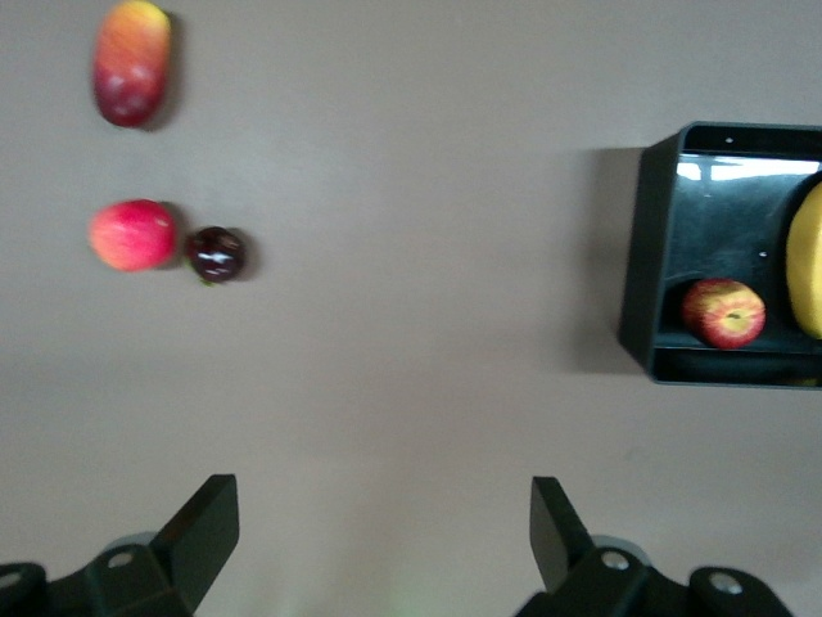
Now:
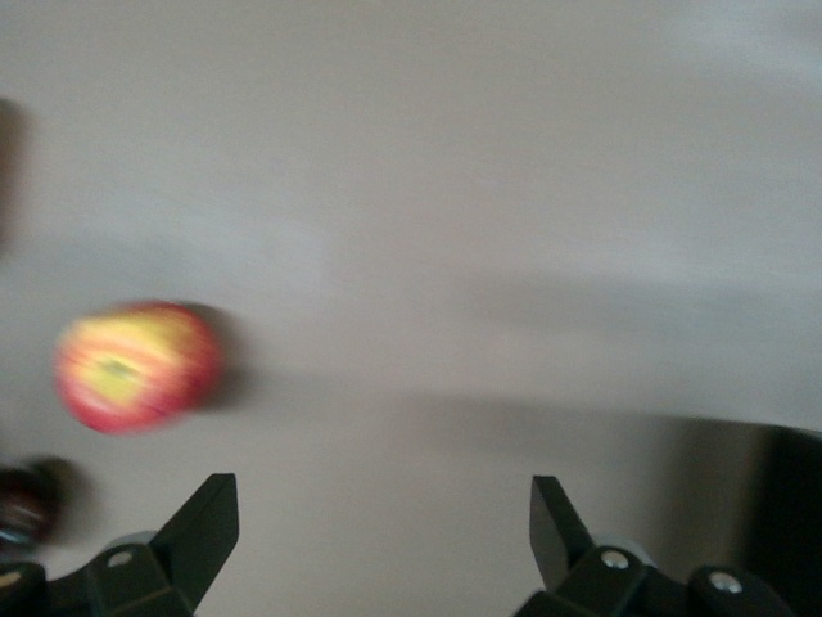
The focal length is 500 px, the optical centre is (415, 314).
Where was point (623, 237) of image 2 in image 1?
[550, 43]
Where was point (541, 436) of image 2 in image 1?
[516, 173]
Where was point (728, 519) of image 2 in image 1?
[631, 209]
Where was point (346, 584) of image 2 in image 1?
[414, 280]
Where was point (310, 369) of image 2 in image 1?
[376, 153]
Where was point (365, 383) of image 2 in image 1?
[409, 156]
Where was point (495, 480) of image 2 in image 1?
[492, 204]
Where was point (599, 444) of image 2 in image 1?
[550, 173]
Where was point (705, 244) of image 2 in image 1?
[599, 40]
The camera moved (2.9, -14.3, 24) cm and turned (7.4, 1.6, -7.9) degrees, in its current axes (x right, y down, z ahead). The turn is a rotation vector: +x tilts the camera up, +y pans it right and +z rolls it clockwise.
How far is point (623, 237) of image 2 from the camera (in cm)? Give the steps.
Match in image 1: (550, 43)
Lens distortion: small
Without the rotation = (550, 43) rotated by (-7.4, -1.6, 7.9) degrees = (557, 141)
Parallax in y = 141 − 237 = -96 px
Pixels from centre = 141 − 314 = -173 px
Depth = (focal length × move down − pixels from centre × move ahead) / parallax = (500 × (-14.3) − (-173) × 24) / (-96) = (-7150 − (-4152)) / (-96) = -2998 / (-96) = 31.2 cm
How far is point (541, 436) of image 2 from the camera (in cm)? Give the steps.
Match in image 1: (516, 173)
Lens distortion: small
Without the rotation = (516, 173) rotated by (-7.4, -1.6, 7.9) degrees = (513, 255)
Parallax in y = 255 − 436 = -181 px
Pixels from centre = 255 − 314 = -59 px
Depth = (focal length × move down − pixels from centre × move ahead) / parallax = (500 × (-14.3) − (-59) × 24) / (-181) = (-7150 − (-1416)) / (-181) = -5734 / (-181) = 31.7 cm
